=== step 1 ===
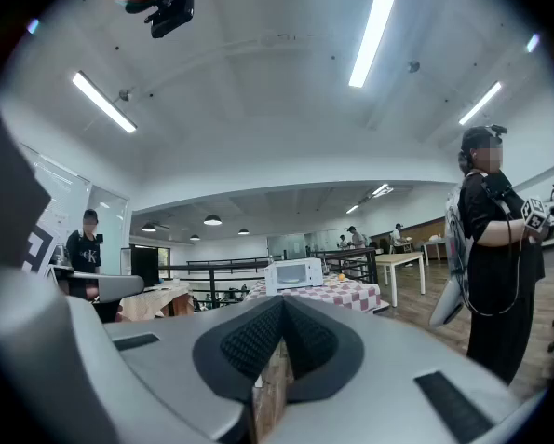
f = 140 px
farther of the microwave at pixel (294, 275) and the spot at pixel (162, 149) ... the spot at pixel (162, 149)
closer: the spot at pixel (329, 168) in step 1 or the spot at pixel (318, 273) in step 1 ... the spot at pixel (318, 273) in step 1
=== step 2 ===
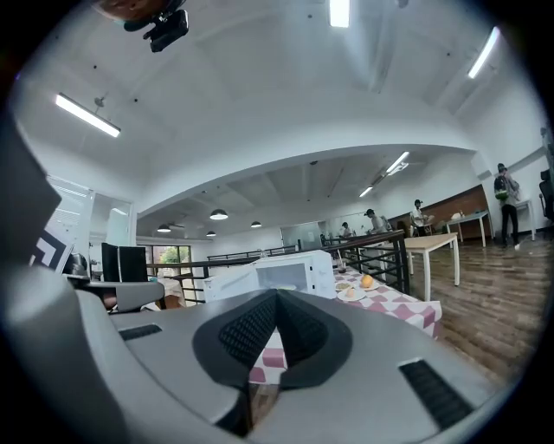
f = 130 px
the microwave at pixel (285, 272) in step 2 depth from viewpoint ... 0.90m
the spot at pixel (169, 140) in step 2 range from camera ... 2.16m
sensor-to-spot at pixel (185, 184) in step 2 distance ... 1.86m
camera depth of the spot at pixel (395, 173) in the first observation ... 2.12m
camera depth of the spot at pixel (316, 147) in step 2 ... 1.50m
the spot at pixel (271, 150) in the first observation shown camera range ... 2.33m
